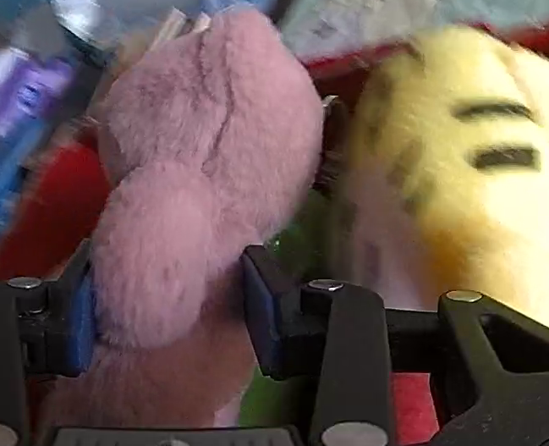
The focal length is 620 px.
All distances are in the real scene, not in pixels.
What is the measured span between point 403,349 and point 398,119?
74 millimetres

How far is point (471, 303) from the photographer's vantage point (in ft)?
0.305

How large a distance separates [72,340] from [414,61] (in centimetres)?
11.2

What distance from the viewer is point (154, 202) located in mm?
127

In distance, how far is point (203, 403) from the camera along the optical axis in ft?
0.416

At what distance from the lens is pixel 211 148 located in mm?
135

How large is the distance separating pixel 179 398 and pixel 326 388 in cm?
5.8

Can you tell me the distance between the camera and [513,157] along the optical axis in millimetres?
136

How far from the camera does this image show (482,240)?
130mm

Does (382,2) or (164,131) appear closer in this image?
(164,131)

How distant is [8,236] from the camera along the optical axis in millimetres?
310

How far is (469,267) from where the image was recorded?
5.05 inches

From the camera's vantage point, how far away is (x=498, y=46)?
0.156 m

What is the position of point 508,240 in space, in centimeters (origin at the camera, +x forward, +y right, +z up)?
(12.8, 5.0, -0.5)

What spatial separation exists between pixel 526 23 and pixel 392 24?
0.118 meters

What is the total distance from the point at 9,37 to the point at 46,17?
0.606ft

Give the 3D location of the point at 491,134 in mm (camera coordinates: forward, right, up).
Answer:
(139, 51, 18)

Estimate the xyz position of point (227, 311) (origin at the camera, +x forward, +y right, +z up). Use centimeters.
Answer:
(13.0, -0.9, -1.8)

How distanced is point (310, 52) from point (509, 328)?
17.82 inches
